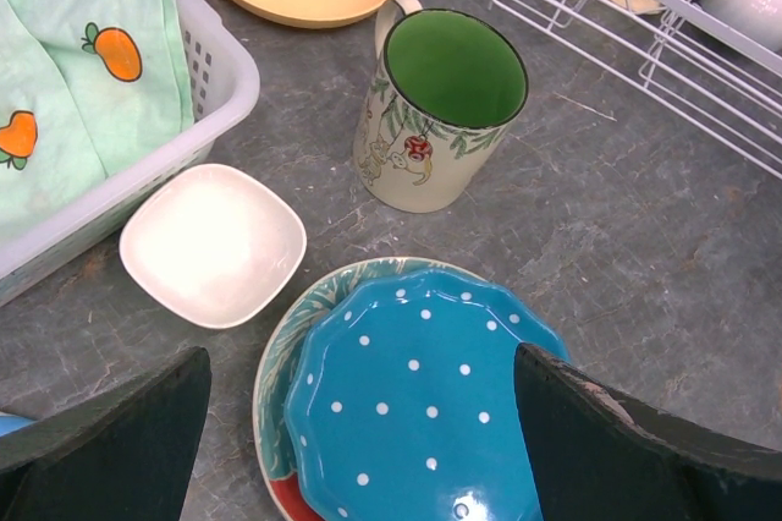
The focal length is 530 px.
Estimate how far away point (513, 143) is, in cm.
47.9
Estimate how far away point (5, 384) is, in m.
0.323
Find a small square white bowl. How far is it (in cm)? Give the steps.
Pixel: (211, 237)
Edges: (157, 301), (269, 190)
Apparent span = √((269 - 157)² + (301 - 190)²) = 158 px
Real span ≈ 10.2 cm
Distance = focal length × real span / apparent span = 530 × 10.2 / 158 = 34.2 cm
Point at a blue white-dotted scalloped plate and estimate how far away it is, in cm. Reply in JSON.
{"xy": [402, 421], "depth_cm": 33.9}
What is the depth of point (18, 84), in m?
0.337
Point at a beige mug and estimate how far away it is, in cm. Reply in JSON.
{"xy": [446, 97], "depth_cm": 41.5}
